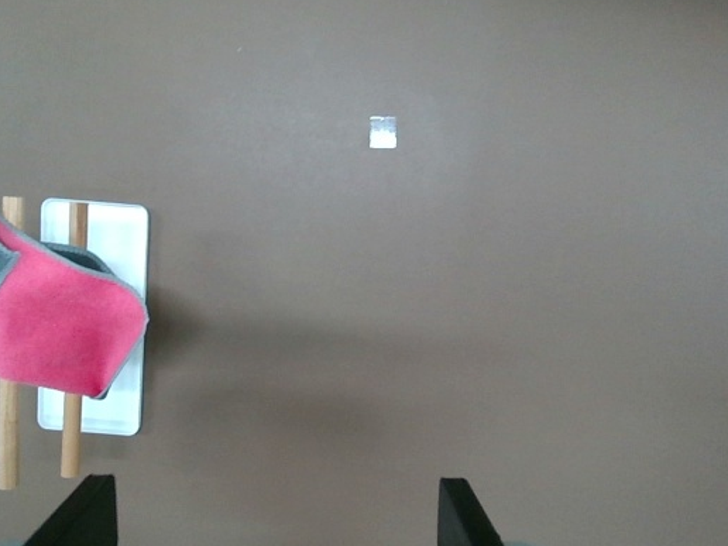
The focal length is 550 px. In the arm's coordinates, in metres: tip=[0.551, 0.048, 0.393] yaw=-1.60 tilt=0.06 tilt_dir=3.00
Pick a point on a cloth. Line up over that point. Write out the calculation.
Cloth: at (38, 311)
Spot straight below the gripper: (307, 284)
Gap right in the picture ≈ -0.204 m
Gap up in the picture ≈ 0.006 m, after correcting for the viewing angle (in raw pixels, the point is below the landing spot)
Picture right, in the arm's axes = (cos(yaw), sin(yaw)) = (cos(-1.60), sin(-1.60)) = (-0.029, -1.000)
Picture up, in the arm's axes = (-sin(yaw), cos(yaw)) = (1.000, -0.029)
Move = gap right × picture right + gap up × picture up = -0.204 × (-0.029, -1.000) + 0.006 × (1.000, -0.029) = (0.012, 0.204) m
Target = tip + move = (0.551, 0.048) + (0.012, 0.204) = (0.563, 0.252) m
Distance to move = √(0.012² + 0.204²) = 0.204 m
Lined up before the move (within 0.02 m)? 0.204 ≥ 0.02, so no
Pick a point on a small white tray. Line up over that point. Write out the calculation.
Small white tray: at (117, 226)
Spot straight below the gripper: (307, 284)
Gap right in the picture ≈ -0.189 m
Gap up in the picture ≈ 0.064 m
Picture right, in the arm's axes = (cos(yaw), sin(yaw)) = (cos(-1.60), sin(-1.60)) = (-0.029, -1.000)
Picture up, in the arm's axes = (-sin(yaw), cos(yaw)) = (1.000, -0.029)
Move = gap right × picture right + gap up × picture up = -0.189 × (-0.029, -1.000) + 0.064 × (1.000, -0.029) = (0.069, 0.187) m
Target = tip + move = (0.551, 0.048) + (0.069, 0.187) = (0.620, 0.235) m
Distance to move = √(0.069² + 0.187²) = 0.199 m
Lined up before the move (within 0.02 m)? 0.199 ≥ 0.02, so no
